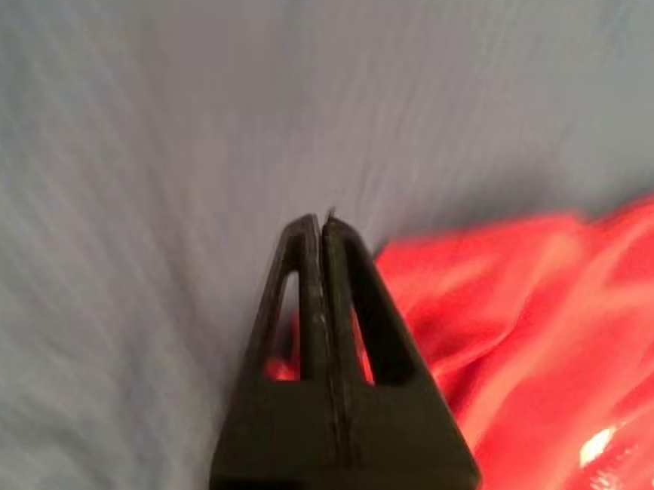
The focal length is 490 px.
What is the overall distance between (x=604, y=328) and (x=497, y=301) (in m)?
0.067

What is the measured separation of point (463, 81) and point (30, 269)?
0.147 m

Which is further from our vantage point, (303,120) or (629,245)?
(629,245)

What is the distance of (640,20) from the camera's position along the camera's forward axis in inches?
8.14

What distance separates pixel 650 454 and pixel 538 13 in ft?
0.749

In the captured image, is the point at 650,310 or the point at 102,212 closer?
the point at 102,212

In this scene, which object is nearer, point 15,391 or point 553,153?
point 15,391

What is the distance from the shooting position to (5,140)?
0.361 ft

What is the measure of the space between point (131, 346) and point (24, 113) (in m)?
0.068

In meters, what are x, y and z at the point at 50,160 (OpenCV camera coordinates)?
(-0.069, -0.021, 0.115)

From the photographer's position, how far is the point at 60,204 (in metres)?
0.119

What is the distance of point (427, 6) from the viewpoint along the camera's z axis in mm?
158

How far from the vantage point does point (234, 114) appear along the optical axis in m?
0.135

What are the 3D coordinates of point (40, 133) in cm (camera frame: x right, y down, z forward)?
(-7.0, -2.7, 11.3)

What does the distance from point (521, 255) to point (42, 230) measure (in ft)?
0.520

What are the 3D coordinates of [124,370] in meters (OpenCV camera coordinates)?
(-0.058, 0.036, 0.135)

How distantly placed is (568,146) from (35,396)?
0.680ft

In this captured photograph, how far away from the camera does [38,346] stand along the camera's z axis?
123 mm

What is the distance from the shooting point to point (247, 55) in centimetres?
13.3

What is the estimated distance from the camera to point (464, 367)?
0.628 ft

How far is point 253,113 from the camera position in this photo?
0.451 feet
